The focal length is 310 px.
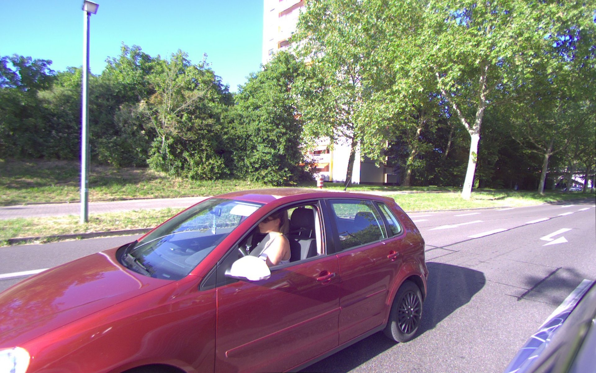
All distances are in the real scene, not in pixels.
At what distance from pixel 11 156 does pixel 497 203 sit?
29.7 metres

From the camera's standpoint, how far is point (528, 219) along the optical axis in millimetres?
13360

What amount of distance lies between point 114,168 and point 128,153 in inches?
55.8

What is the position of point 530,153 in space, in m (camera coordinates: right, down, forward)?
(43.46, -5.13, 56.50)

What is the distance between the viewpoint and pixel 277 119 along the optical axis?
2314cm

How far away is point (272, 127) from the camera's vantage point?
22548mm

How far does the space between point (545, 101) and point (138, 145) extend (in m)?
28.3

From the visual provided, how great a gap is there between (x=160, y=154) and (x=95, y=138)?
3.97m

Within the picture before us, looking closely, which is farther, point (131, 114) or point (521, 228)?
point (131, 114)

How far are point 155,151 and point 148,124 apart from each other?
1.99 metres

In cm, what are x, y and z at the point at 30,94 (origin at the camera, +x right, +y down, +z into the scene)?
(-1451, -466, 1696)

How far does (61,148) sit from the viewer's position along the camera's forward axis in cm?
1764

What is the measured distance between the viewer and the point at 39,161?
677 inches

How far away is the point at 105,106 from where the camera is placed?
20061mm

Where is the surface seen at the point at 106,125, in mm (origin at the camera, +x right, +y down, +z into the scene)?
(-11851, -3495, 19410)

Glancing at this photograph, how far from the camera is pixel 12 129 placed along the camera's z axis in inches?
670

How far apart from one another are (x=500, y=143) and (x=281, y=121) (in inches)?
1407

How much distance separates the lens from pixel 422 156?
4275 centimetres

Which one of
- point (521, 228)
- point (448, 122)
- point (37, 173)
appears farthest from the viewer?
point (448, 122)

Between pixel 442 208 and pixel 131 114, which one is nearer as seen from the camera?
pixel 442 208

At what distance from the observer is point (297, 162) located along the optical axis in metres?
24.0

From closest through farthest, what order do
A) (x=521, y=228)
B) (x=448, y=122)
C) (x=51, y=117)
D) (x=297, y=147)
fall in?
(x=521, y=228) → (x=51, y=117) → (x=297, y=147) → (x=448, y=122)

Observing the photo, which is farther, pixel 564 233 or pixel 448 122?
pixel 448 122
